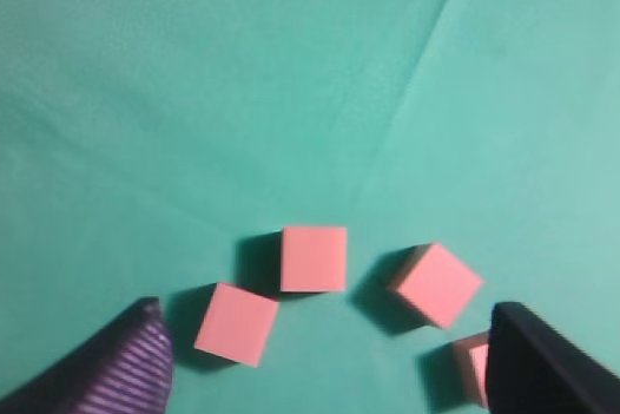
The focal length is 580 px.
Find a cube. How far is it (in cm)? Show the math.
Location: (238, 321)
Endpoints: (225, 357), (248, 292)
Span in the image = sqrt((248 - 225)^2 + (357 - 292)^2) = 69 px
Physical span ≈ 3.1 cm
Depth = focal length * physical span / span in the image = 580 * 3.1 / 69 = 26.1 cm
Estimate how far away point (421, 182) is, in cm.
32.0
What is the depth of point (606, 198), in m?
0.332
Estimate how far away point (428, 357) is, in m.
0.305
